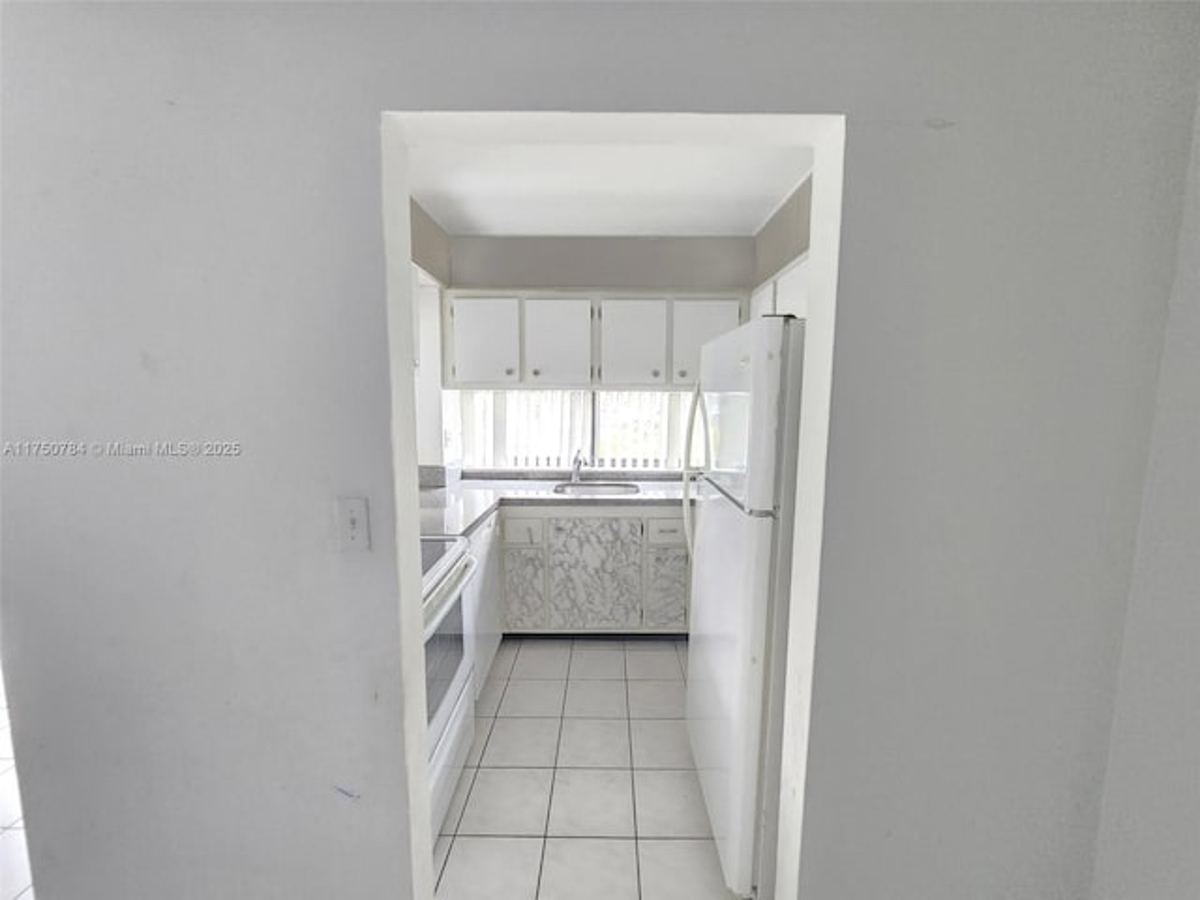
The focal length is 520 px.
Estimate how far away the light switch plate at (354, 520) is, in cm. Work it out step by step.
Opposite edges: (352, 496), (356, 550)
Physical size ~ 11.2 cm
Apparent size = sqrt((356 - 352)**2 + (550 - 496)**2) = 54 px
Distance = focal length * physical size / apparent size = 520 * 11.2 / 54 = 107.9 cm
